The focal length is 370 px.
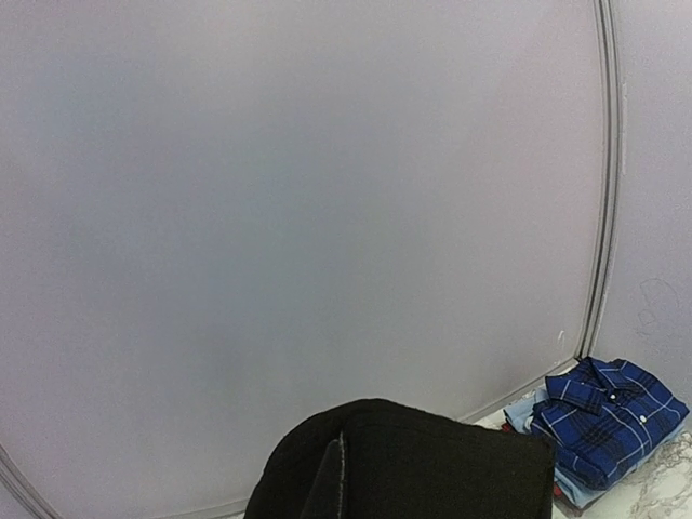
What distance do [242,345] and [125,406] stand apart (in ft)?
0.63

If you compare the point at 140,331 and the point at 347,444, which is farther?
the point at 140,331

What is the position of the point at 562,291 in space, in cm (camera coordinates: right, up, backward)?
(43.3, -5.1, -66.7)

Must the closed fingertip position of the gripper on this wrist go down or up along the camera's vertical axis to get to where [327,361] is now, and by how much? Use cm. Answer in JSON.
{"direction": "down", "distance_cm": 7.9}

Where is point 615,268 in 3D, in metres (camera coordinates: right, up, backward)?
(0.583, -0.004, -0.665)

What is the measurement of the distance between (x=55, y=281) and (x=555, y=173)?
0.76 meters

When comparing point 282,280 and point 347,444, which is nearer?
point 347,444

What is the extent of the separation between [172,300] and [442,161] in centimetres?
38.6

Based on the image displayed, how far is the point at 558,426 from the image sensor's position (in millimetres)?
457

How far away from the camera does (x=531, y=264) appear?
1.971 feet

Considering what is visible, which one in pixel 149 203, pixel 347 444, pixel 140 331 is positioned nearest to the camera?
pixel 347 444

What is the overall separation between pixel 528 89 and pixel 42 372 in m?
0.81

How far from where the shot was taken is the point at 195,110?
33.7 centimetres

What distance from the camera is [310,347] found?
0.48 meters

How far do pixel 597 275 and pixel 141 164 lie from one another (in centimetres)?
86.4

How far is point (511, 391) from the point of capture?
703 mm

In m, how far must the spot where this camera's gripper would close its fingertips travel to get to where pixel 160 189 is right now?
0.36

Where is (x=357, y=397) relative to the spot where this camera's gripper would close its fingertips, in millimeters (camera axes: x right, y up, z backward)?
(6, -147, -442)

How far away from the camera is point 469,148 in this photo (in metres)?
0.48

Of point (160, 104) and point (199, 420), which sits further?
point (199, 420)

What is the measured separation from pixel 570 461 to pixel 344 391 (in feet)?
1.18

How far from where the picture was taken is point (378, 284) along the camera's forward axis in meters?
0.49

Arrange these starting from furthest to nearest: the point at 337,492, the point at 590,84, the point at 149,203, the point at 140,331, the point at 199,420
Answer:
the point at 590,84 > the point at 199,420 > the point at 140,331 > the point at 149,203 > the point at 337,492

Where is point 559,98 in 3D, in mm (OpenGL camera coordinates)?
(358, 290, -516)

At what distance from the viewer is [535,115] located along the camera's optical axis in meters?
0.51

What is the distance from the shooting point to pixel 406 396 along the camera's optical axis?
1.887 ft

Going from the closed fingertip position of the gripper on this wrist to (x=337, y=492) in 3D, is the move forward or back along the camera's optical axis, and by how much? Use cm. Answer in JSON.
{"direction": "back", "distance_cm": 2.7}
